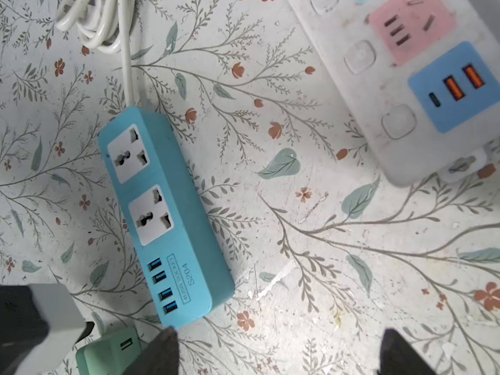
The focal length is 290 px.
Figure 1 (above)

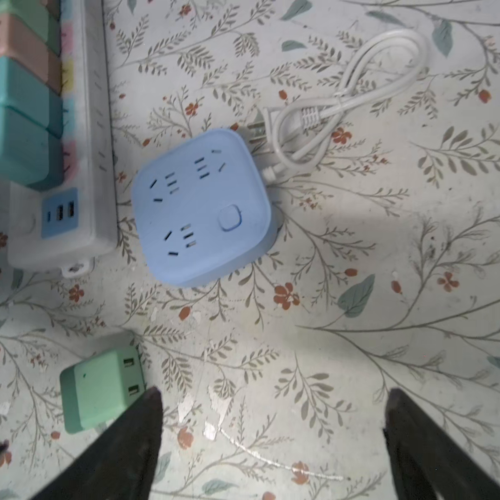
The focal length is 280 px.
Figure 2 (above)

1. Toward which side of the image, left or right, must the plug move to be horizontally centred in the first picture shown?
left
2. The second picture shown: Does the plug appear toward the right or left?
left
